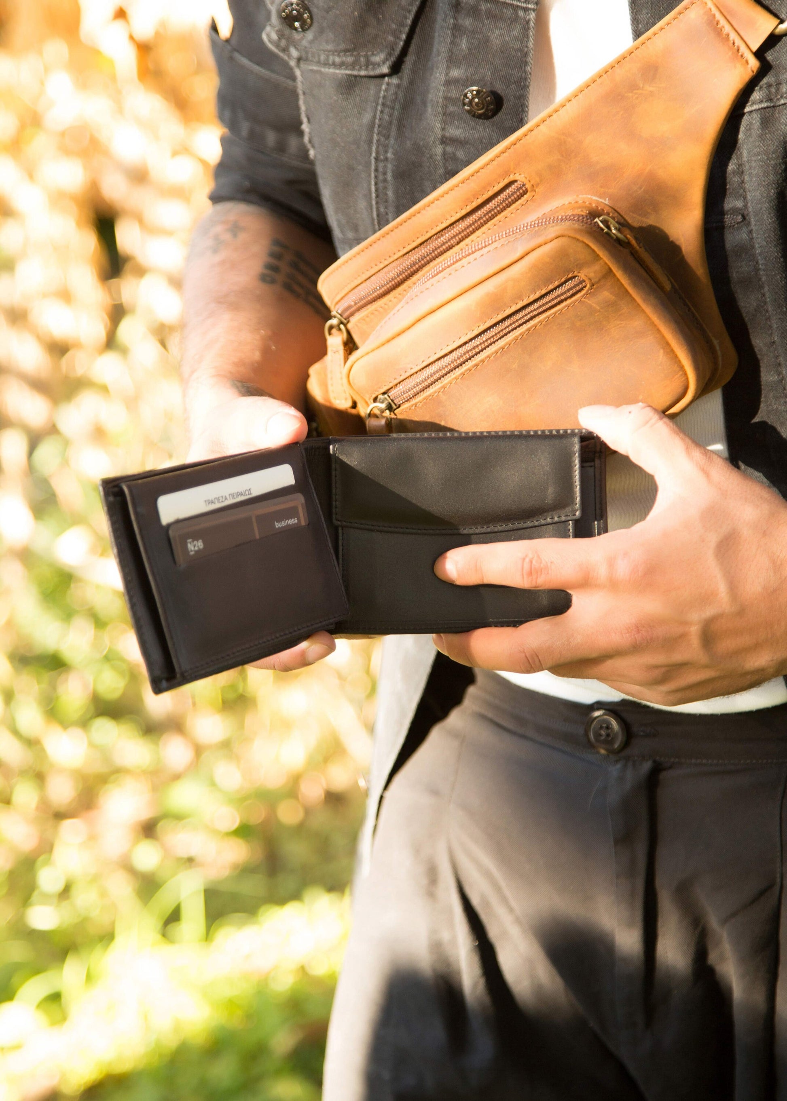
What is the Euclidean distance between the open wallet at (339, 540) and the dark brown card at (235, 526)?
Close to 0.058 meters.
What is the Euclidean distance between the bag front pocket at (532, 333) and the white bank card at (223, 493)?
Close to 0.171 meters.
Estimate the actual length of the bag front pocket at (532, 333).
I'd guess 0.171 meters.
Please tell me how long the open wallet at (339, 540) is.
0.234 meters or so.
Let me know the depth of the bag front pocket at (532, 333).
Maybe 0.513 meters.
